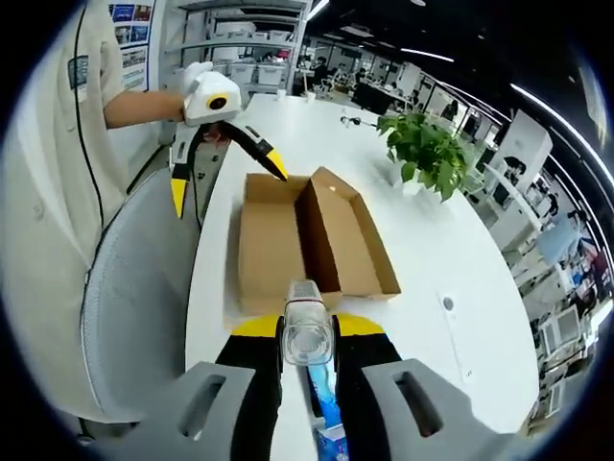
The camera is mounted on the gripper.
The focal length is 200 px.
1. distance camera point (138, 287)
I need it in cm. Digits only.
24.7
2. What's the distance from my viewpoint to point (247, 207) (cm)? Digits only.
48.5
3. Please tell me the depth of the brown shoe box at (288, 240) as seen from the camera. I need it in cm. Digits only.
44.8
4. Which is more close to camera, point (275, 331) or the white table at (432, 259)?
point (275, 331)
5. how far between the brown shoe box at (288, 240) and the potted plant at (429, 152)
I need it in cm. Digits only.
50.0
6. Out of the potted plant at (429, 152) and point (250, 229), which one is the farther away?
potted plant at (429, 152)
